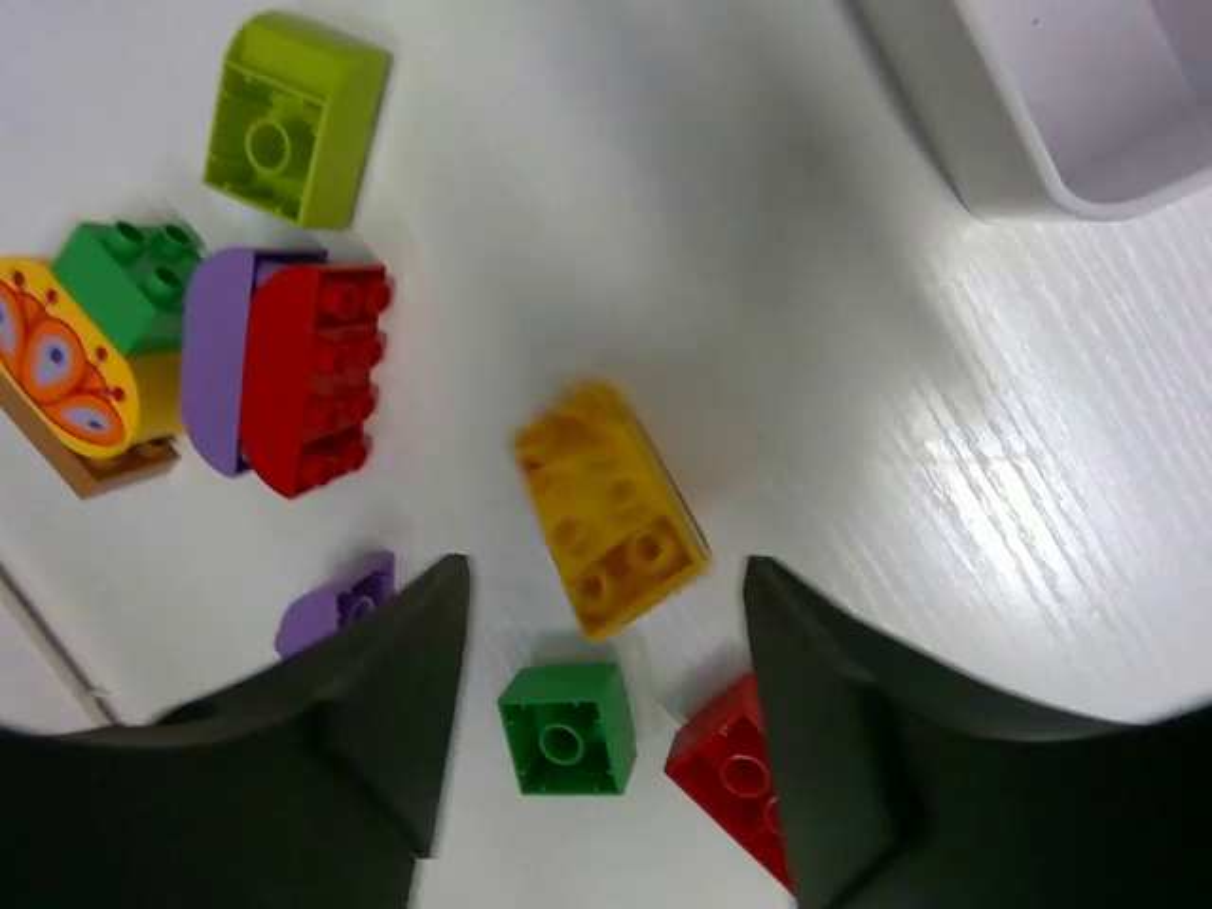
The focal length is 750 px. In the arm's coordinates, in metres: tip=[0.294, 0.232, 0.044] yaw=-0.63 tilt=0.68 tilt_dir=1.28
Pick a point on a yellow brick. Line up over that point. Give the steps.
Yellow brick: pixel (625, 538)
Where the gripper would land: (637, 530)
Gap right in the image ≈ -0.004 m
Gap up in the image ≈ -0.002 m
Image right, in the arm's axes = (cos(yaw), sin(yaw)) = (cos(-0.63), sin(-0.63)) = (0.808, -0.589)
Image up, in the arm's axes = (-sin(yaw), cos(yaw)) = (0.589, 0.808)
Move = gap right * image right + gap up * image up = -0.004 * (0.808, -0.589) + (-0.002) * (0.589, 0.808) = (-0.004, 0.001) m
Target = tip + move = (0.294, 0.232) + (-0.004, 0.001) = (0.290, 0.233) m
Length of the move = sqrt((-0.004)^2 + 0.001^2) = 0.004 m
Lined up to begin with (within 0.02 m)? 0.004 < 0.02, so yes
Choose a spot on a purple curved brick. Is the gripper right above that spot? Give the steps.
Purple curved brick: pixel (224, 283)
Where the gripper would land: (637, 530)
Gap right in the image ≈ -0.109 m
Gap up in the image ≈ 0.058 m
Image right, in the arm's axes = (cos(yaw), sin(yaw)) = (cos(-0.63), sin(-0.63)) = (0.808, -0.589)
Image up, in the arm's axes = (-sin(yaw), cos(yaw)) = (0.589, 0.808)
Move = gap right * image right + gap up * image up = -0.109 * (0.808, -0.589) + 0.058 * (0.589, 0.808) = (-0.054, 0.111) m
Target = tip + move = (0.294, 0.232) + (-0.054, 0.111) = (0.240, 0.343) m
Length of the move = sqrt((-0.054)^2 + 0.111^2) = 0.123 m
Lined up (within 0.02 m)? 0.123 >= 0.02, so no
